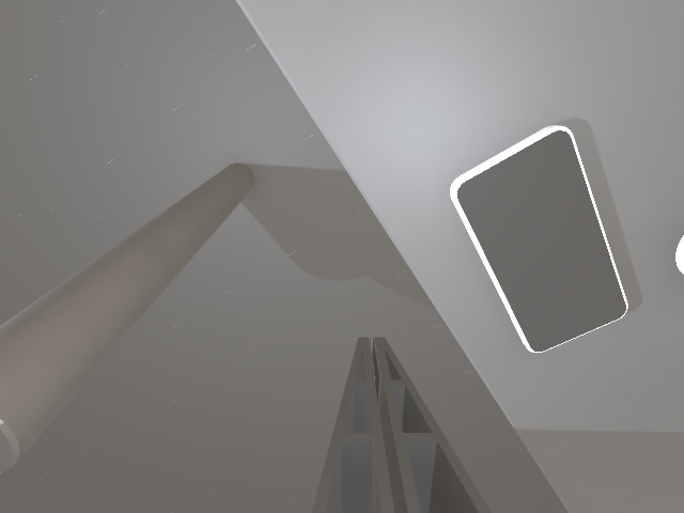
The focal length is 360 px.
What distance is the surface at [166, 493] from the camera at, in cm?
163.7 cm
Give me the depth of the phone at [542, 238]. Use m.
0.215 m
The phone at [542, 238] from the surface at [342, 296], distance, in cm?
101.0 cm
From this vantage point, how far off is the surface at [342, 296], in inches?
47.5 in
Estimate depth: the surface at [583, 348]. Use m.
0.261 m
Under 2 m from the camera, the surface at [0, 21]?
Yep
